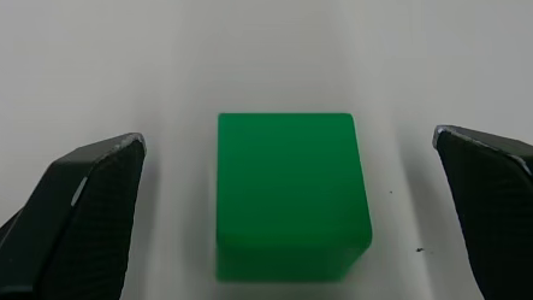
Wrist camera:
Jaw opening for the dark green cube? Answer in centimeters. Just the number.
2.7

